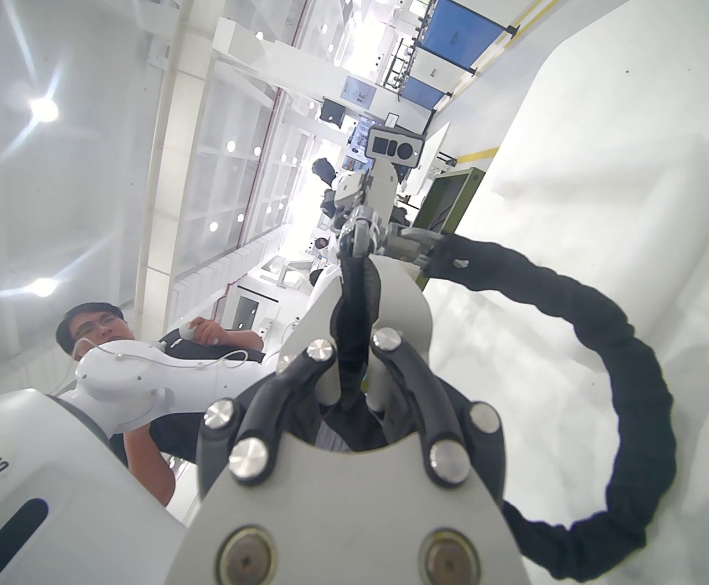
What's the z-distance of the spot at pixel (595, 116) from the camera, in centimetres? The depth of the spot at pixel (595, 116) is 28.6 centimetres.
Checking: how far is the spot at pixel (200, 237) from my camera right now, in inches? The range from the camera to the spot at pixel (200, 237) is 192.3 inches.
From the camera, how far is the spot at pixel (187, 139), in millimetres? From the viewpoint of this photo, the spot at pixel (187, 139) is 3335 millimetres away.
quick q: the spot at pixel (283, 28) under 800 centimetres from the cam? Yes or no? yes
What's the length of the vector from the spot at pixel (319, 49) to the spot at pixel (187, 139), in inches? distance from the spot at pixel (319, 49) to the spot at pixel (187, 139) is roughly 152.1 inches
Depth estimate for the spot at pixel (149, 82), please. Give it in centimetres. The camera sees the spot at pixel (149, 82) at a depth of 294.9 centimetres.
